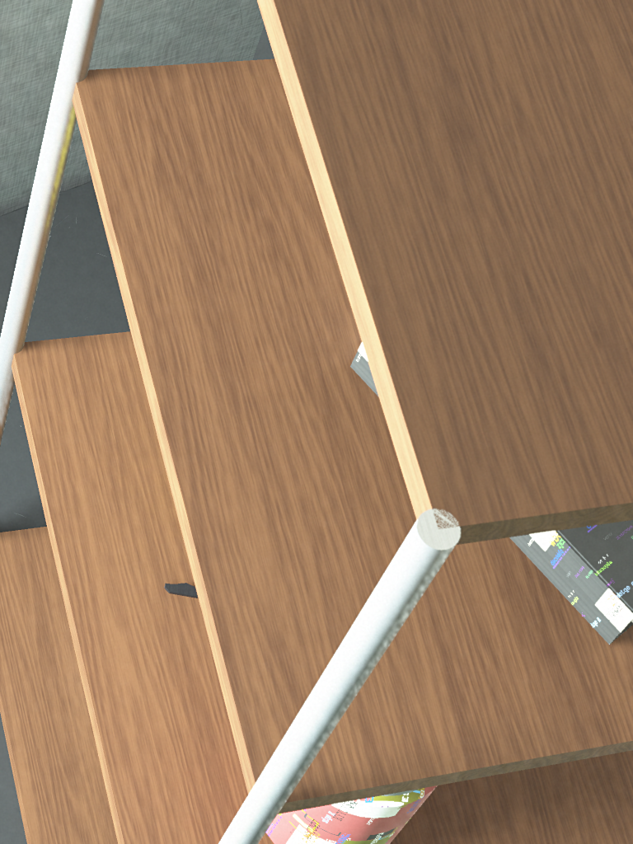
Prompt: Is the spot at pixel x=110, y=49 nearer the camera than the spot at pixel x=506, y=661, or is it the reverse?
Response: Looks like the spot at pixel x=506, y=661.

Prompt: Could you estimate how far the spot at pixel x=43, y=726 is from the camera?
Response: Somewhere near 139 centimeters.

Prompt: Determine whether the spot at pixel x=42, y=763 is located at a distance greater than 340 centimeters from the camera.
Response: No.

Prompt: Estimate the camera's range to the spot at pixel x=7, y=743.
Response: Estimated at 139 centimeters.

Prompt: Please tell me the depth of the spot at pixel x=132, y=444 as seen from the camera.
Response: 122 centimeters.

